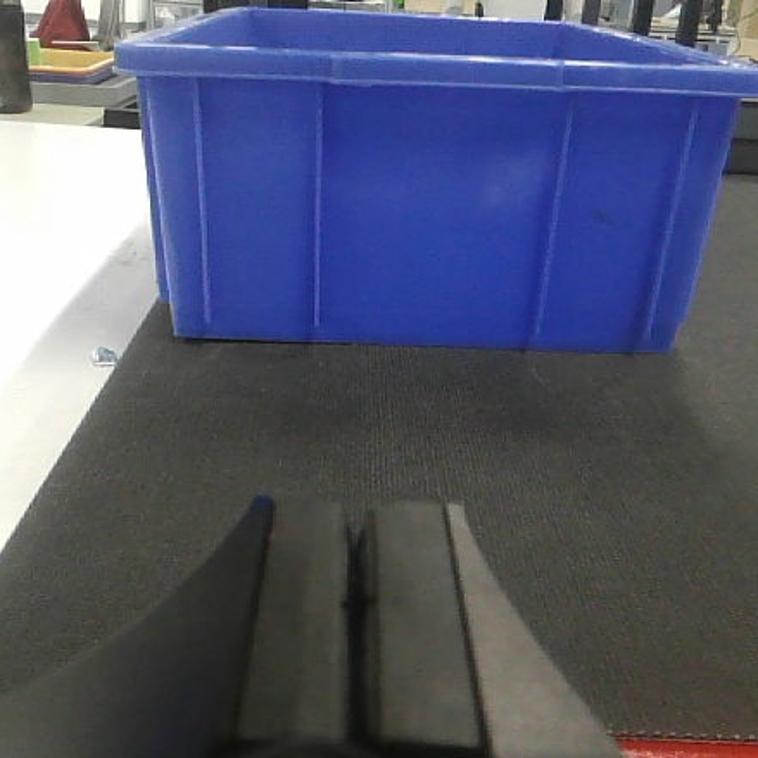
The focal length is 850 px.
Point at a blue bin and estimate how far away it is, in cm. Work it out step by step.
Position in the image: (401, 180)
Opposite edges: (148, 170), (716, 189)
Size in pixels = √((716 − 148)² + (189 − 170)²) = 568 px
Physical size ≈ 31.7 cm
Distance from the camera = focal length × physical size ÷ size in pixels = 850 × 31.7 ÷ 568 = 47.4 cm
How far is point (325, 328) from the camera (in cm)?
51.4
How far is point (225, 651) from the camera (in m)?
0.079
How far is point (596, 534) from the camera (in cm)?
35.5
